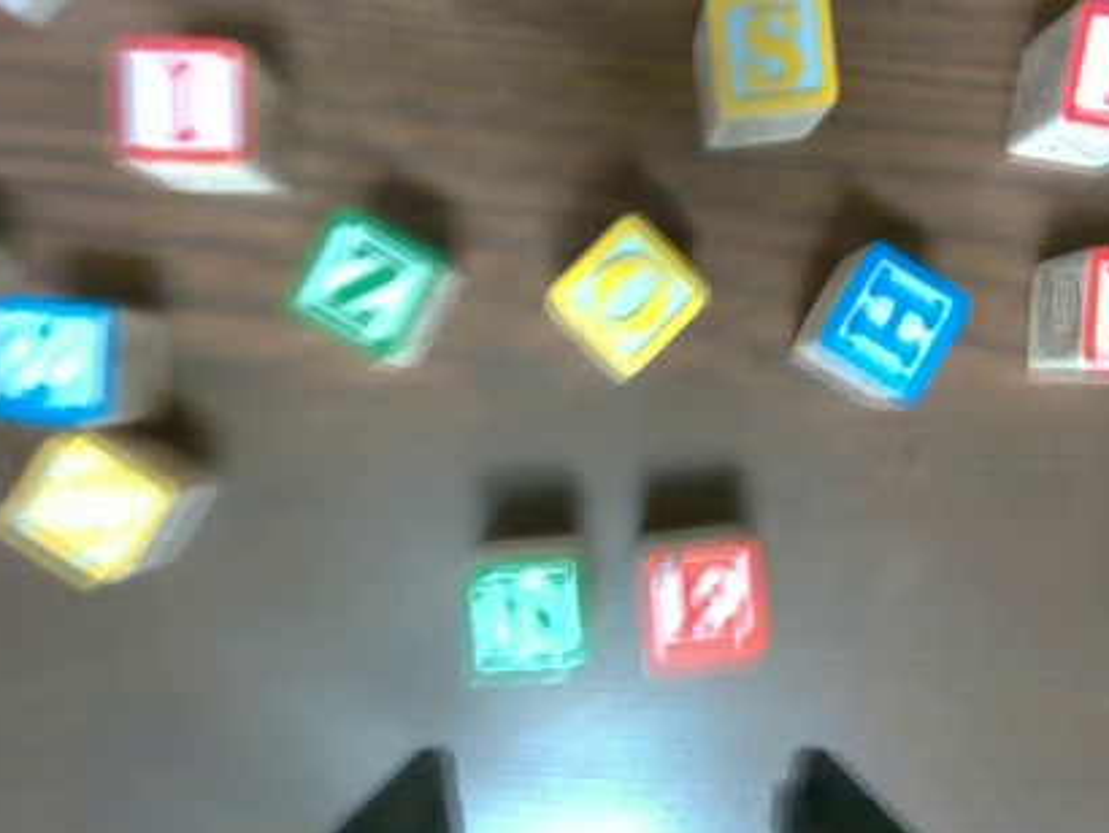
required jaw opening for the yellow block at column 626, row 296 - 3.3 centimetres.
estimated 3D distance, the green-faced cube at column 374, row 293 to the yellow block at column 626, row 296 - 6.3 centimetres.
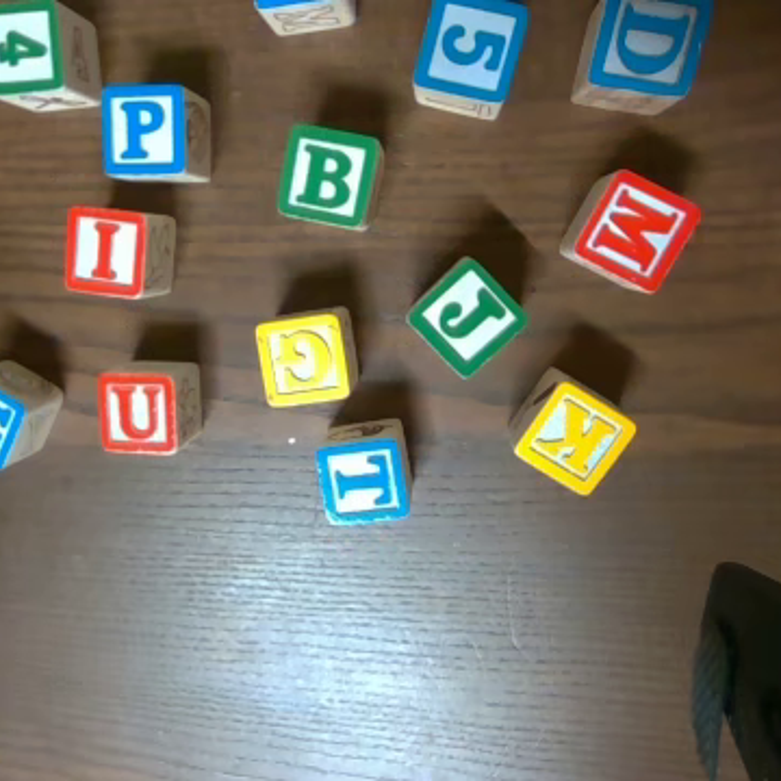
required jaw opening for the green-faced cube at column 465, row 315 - 3.1 centimetres.
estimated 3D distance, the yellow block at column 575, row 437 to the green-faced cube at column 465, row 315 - 5.6 centimetres.
